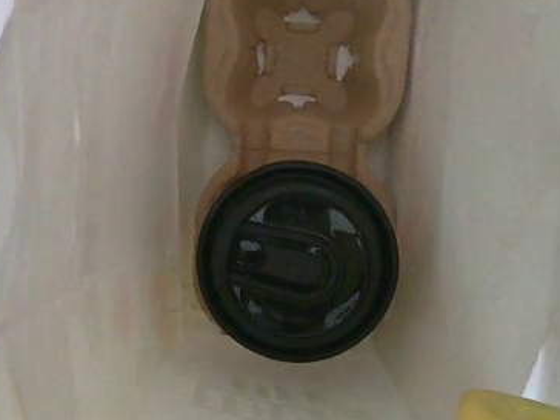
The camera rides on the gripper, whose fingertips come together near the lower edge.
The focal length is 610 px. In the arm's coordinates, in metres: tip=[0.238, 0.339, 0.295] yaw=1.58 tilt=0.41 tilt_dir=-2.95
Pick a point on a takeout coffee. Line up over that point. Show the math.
Takeout coffee: pixel (297, 260)
Spot straight below the gripper: (233, 256)
Gap right in the picture ~ 0.028 m
Gap up in the picture ~ -0.001 m
Picture right, in the arm's axes = (cos(yaw), sin(yaw)) = (cos(1.58), sin(1.58)) = (-0.009, 1.000)
Picture up, in the arm's axes = (-sin(yaw), cos(yaw)) = (-1.000, -0.009)
Move = gap right * picture right + gap up * picture up = 0.028 * (-0.009, 1.000) + (-0.001) * (-1.000, -0.009) = (0.001, 0.028) m
Goal = tip + move = (0.238, 0.339) + (0.001, 0.028) = (0.239, 0.367) m
Distance to move = sqrt(0.001**2 + 0.028**2) = 0.028 m
Lined up before moving (within 0.02 m)? 0.028 >= 0.02, so no
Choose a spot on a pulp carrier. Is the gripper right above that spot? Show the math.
Pulp carrier: pixel (306, 33)
Spot straight below the gripper: (233, 256)
Gap right in the picture ~ 0.040 m
Gap up in the picture ~ 0.117 m
Picture right, in the arm's axes = (cos(yaw), sin(yaw)) = (cos(1.58), sin(1.58)) = (-0.009, 1.000)
Picture up, in the arm's axes = (-sin(yaw), cos(yaw)) = (-1.000, -0.009)
Move = gap right * picture right + gap up * picture up = 0.040 * (-0.009, 1.000) + 0.117 * (-1.000, -0.009) = (-0.117, 0.039) m
Goal = tip + move = (0.238, 0.339) + (-0.117, 0.039) = (0.121, 0.378) m
Distance to move = sqrt((-0.117)**2 + 0.039**2) = 0.123 m
Lined up (within 0.02 m)? 0.123 >= 0.02, so no
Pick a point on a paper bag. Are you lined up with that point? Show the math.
Paper bag: pixel (93, 139)
Spot straight below the gripper: (233, 256)
Gap right in the picture ~ -0.038 m
Gap up in the picture ~ 0.046 m
Picture right, in the arm's axes = (cos(yaw), sin(yaw)) = (cos(1.58), sin(1.58)) = (-0.009, 1.000)
Picture up, in the arm's axes = (-sin(yaw), cos(yaw)) = (-1.000, -0.009)
Move = gap right * picture right + gap up * picture up = -0.038 * (-0.009, 1.000) + 0.046 * (-1.000, -0.009) = (-0.046, -0.038) m
Goal = tip + move = (0.238, 0.339) + (-0.046, -0.038) = (0.192, 0.301) m
Distance to move = sqrt((-0.046)**2 + (-0.038)**2) = 0.060 m
Lined up (within 0.02 m)? 0.060 >= 0.02, so no
